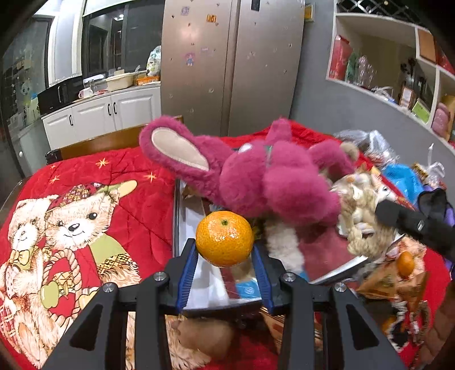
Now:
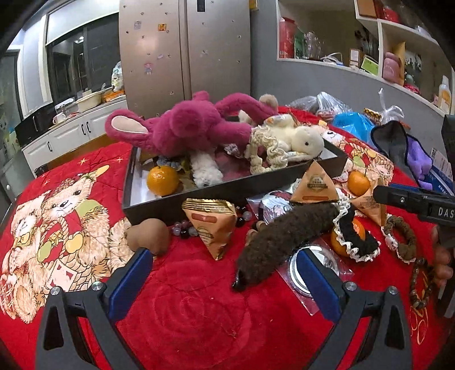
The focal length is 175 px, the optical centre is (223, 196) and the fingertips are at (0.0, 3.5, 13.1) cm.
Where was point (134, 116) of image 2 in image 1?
[187, 133]
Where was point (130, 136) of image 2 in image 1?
[181, 168]
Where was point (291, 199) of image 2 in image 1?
[358, 291]
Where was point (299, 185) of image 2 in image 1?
[370, 278]
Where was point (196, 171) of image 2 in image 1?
[273, 251]
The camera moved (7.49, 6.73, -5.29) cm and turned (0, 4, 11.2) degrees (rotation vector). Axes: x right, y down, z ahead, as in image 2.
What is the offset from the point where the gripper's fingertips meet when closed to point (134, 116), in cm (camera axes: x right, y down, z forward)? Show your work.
In image 1: (187, 133)
Lens distortion: too large to triangulate
Depth: about 21.5 cm
Right of the camera: about -13.3 cm
Down from the camera: about -11.9 cm
Offset = (right, down, depth) - fingertips = (-13.3, -11.9, 21.5) - (0.0, 3.5, 13.1) = (-13.3, -15.4, 8.4) cm
If I closed now, would that point be between the fingertips? no
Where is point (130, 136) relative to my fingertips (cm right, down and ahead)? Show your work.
In image 1: (181, 168)
Lens distortion: too large to triangulate
Depth: about 20.8 cm
Right of the camera: about -13.0 cm
Down from the camera: about -8.3 cm
Offset = (right, down, depth) - fingertips = (-13.0, -8.3, 20.8) - (0.0, 3.5, 13.1) = (-13.0, -11.8, 7.7) cm
If I closed now, would that point be between the fingertips? no
